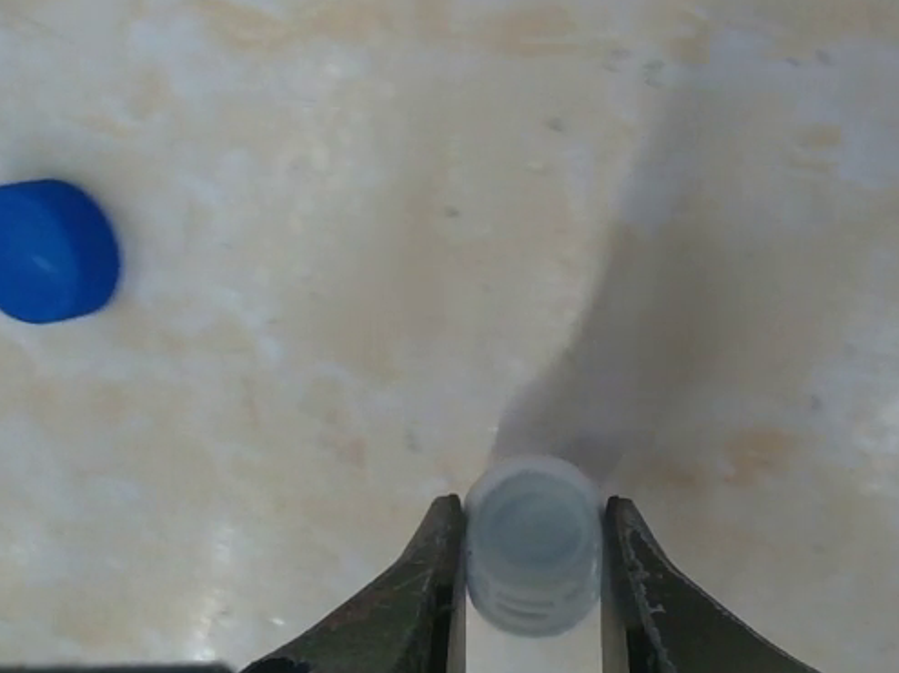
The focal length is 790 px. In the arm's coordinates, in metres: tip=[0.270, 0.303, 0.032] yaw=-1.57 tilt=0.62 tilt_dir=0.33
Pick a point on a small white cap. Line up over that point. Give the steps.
Small white cap: at (532, 548)
Where the gripper would land: (543, 512)
Gap right in the picture: about 0.000 m
Gap up in the picture: about -0.003 m
Picture right, in the arm's axes = (cos(yaw), sin(yaw)) = (cos(-1.57), sin(-1.57)) = (0.001, -1.000)
Picture up, in the arm's axes = (-sin(yaw), cos(yaw)) = (1.000, 0.001)
Move = gap right * picture right + gap up * picture up = 0.000 * (0.001, -1.000) + (-0.003) * (1.000, 0.001) = (-0.003, 0.000) m
Target = tip + move = (0.270, 0.303) + (-0.003, 0.000) = (0.267, 0.303) m
Length of the move = sqrt((-0.003)^2 + 0.000^2) = 0.003 m
Already lined up (within 0.02 m)? 0.003 < 0.02, so yes
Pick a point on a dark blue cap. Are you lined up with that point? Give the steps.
Dark blue cap: at (42, 250)
Where the gripper would land: (543, 512)
Gap right in the picture: about -0.108 m
Gap up in the picture: about 0.046 m
Picture right, in the arm's axes = (cos(yaw), sin(yaw)) = (cos(-1.57), sin(-1.57)) = (0.001, -1.000)
Picture up, in the arm's axes = (-sin(yaw), cos(yaw)) = (1.000, 0.001)
Move = gap right * picture right + gap up * picture up = -0.108 * (0.001, -1.000) + 0.046 * (1.000, 0.001) = (0.046, 0.108) m
Target = tip + move = (0.270, 0.303) + (0.046, 0.108) = (0.316, 0.411) m
Length of the move = sqrt(0.046^2 + 0.108^2) = 0.117 m
Lined up (within 0.02 m)? 0.117 >= 0.02, so no
